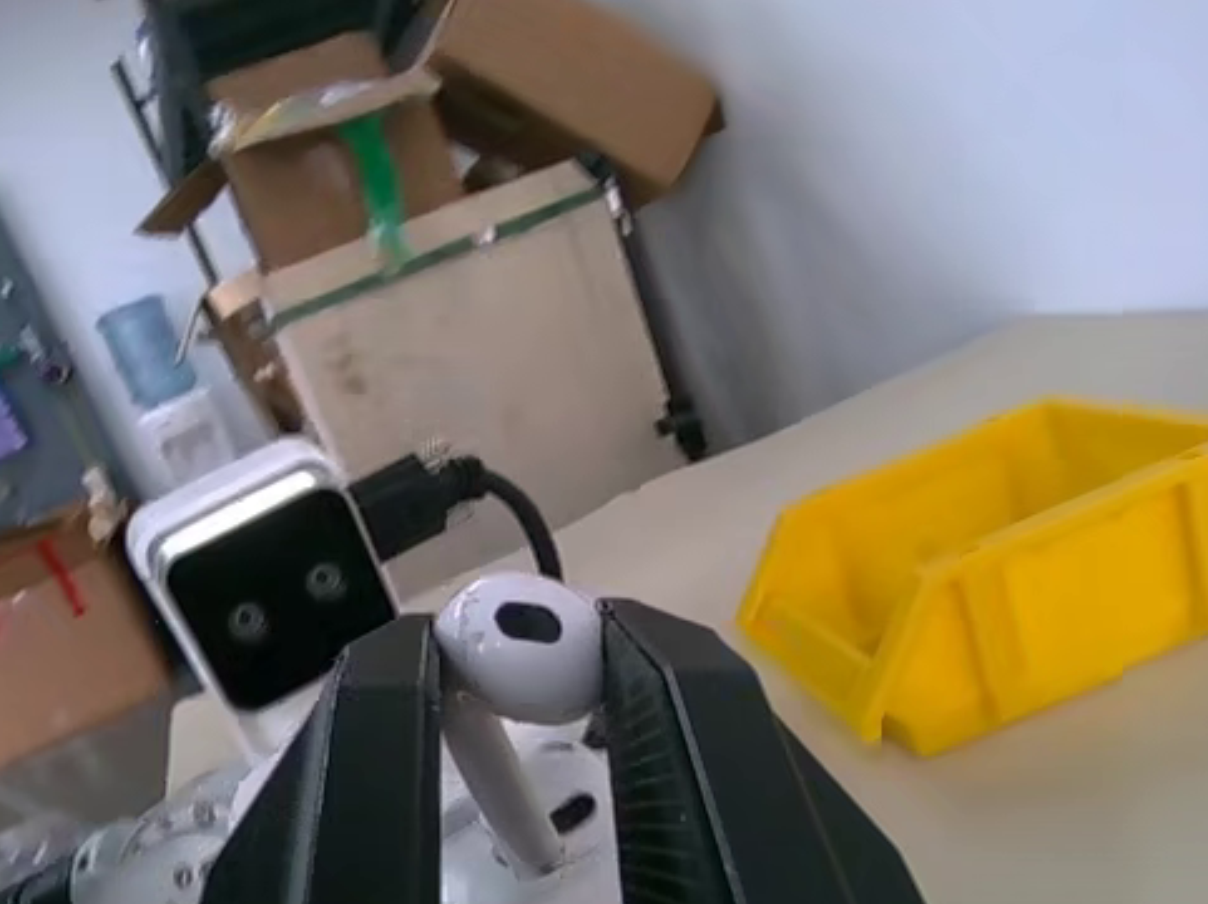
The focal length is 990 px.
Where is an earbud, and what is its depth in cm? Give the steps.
Location: (521, 636)
Edges: (518, 573), (518, 719)
Apparent size = 719 - 573 = 146 px
True size ≈ 1.6 cm
Distance = focal length × true size / apparent size = 990 × 1.6 / 146 = 10.8 cm
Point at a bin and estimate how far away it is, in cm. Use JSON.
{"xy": [985, 578], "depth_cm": 34.5}
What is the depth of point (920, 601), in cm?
33.9
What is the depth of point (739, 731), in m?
0.072
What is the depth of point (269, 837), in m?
0.067
